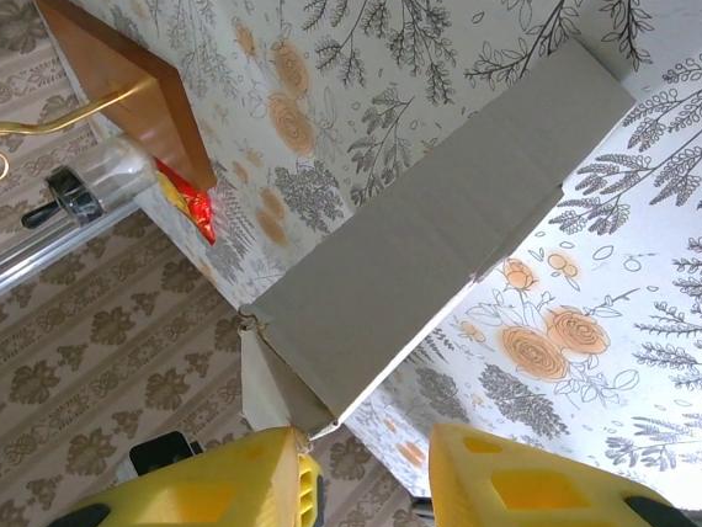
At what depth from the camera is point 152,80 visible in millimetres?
366

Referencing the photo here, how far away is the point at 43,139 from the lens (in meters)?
0.681

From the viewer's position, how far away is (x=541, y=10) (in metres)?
0.148

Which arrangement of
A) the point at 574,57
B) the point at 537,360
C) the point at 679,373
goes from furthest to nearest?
the point at 537,360
the point at 679,373
the point at 574,57

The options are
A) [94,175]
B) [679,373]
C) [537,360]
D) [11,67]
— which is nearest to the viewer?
[679,373]

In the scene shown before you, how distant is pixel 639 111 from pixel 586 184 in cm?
3.4

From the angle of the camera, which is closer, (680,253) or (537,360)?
(680,253)

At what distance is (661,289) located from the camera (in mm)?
178

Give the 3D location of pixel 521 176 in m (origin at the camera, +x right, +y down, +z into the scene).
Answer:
(0.043, -0.022, 0.122)

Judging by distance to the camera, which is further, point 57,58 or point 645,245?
point 57,58

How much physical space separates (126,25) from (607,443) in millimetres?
450

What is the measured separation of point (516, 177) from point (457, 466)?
7.6 cm

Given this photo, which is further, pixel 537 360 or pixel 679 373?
pixel 537 360

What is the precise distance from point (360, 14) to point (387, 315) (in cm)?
15.2

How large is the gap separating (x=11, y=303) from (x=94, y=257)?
141mm

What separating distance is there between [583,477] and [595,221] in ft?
0.446

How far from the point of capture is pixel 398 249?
10.8cm

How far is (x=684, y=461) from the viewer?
0.228 meters

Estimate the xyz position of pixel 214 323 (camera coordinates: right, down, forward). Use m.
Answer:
(-0.233, 0.102, 0.826)

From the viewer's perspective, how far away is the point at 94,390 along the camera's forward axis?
0.749m

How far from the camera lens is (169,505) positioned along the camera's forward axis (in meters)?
0.070

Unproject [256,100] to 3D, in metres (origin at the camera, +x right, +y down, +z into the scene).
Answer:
(-0.060, -0.104, 0.308)

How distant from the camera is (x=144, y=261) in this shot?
2.789 ft
